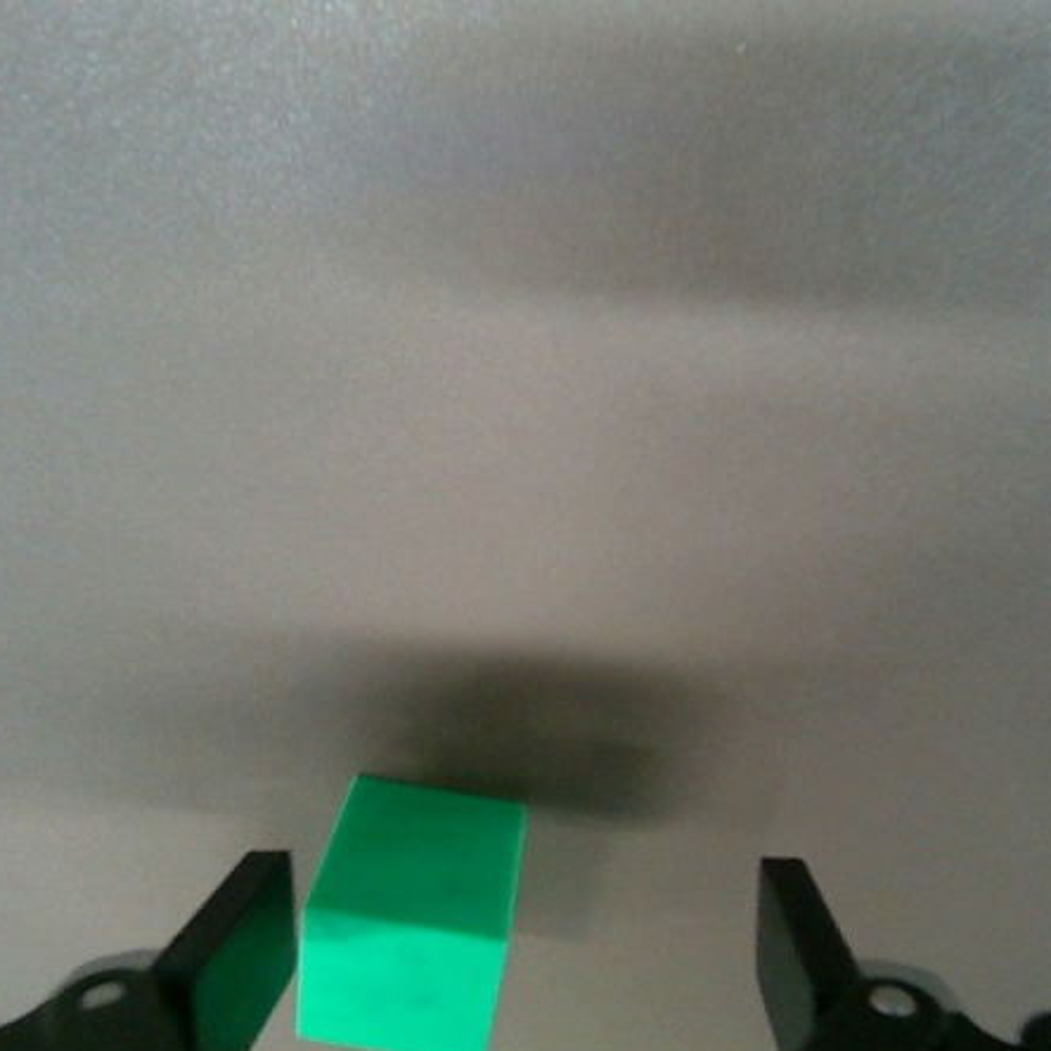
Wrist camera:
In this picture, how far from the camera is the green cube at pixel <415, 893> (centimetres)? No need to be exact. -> 15 centimetres.
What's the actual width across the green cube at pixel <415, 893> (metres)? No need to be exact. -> Around 0.03 metres, I'd say.
